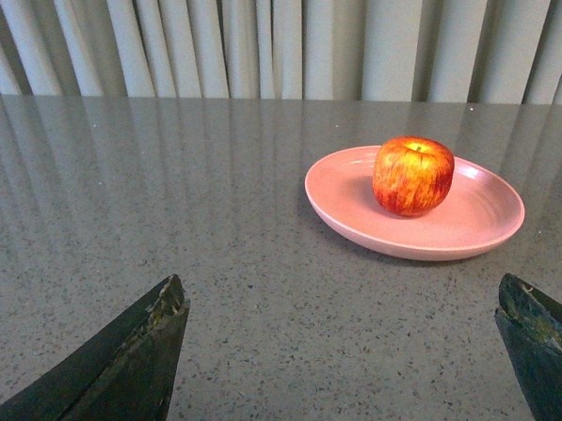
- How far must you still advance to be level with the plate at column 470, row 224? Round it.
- 0.20 m
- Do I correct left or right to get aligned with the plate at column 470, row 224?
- Right
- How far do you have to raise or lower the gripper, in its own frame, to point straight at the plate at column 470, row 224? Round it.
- 0.12 m down
